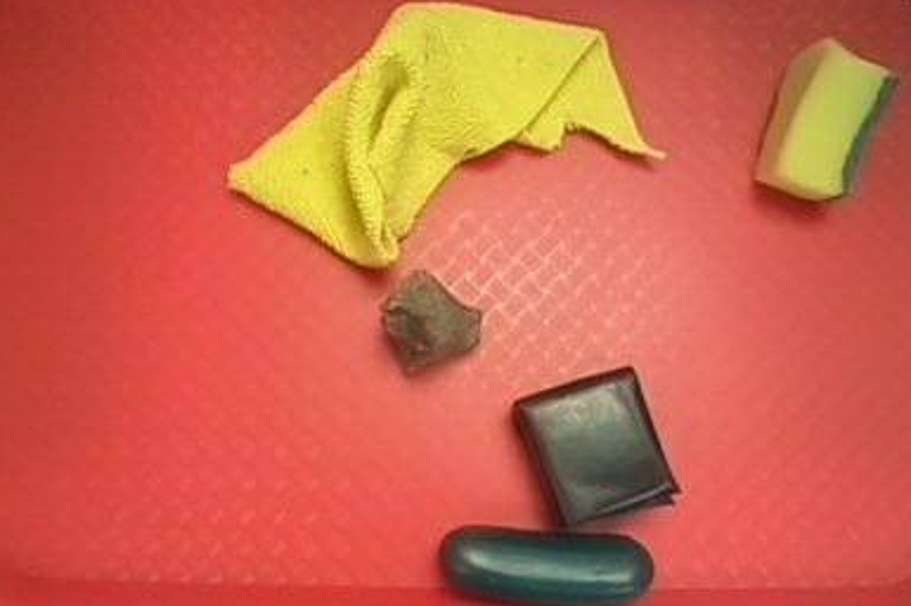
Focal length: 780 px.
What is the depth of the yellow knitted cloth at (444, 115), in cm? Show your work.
Real size ≈ 15.3 cm
Edge pixels: (244, 196), (609, 50)
Size in pixels = √((609 - 244)² + (196 - 50)²) = 393 px
Depth = focal length × real size / size in pixels = 780 × 15.3 / 393 = 30.4 cm
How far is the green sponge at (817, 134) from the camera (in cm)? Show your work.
Real size ≈ 5.7 cm
Edge pixels: (791, 195), (852, 53)
Size in pixels = √((852 - 791)² + (195 - 53)²) = 155 px
Depth = focal length × real size / size in pixels = 780 × 5.7 / 155 = 28.7 cm
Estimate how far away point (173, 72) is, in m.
0.303
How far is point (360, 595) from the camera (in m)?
0.282
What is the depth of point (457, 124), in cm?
29.5
